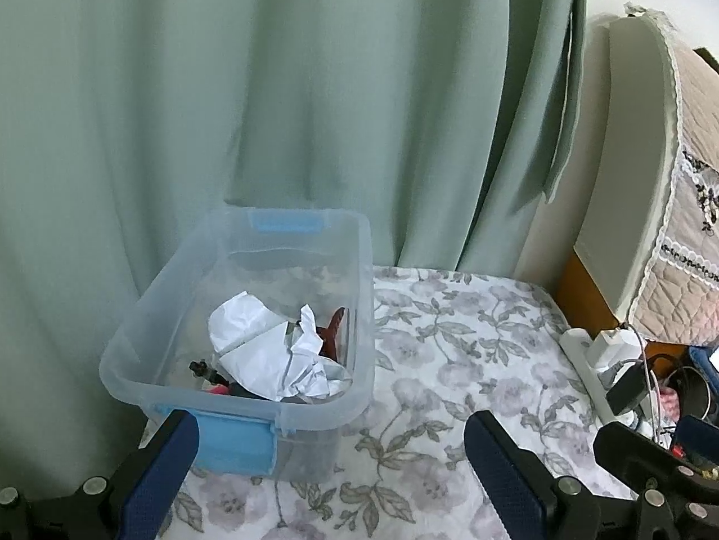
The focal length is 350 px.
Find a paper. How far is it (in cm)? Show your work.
Location: (269, 353)
Endpoints: (231, 376), (315, 328)
Size in pixels = √((315 − 231)² + (376 − 328)²) = 97 px
True size ≈ 6.5 cm
Depth = focal length × true size / size in pixels = 350 × 6.5 / 97 = 23.5 cm
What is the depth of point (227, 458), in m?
0.208
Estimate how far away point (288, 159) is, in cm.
46.8
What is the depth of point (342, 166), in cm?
46.2
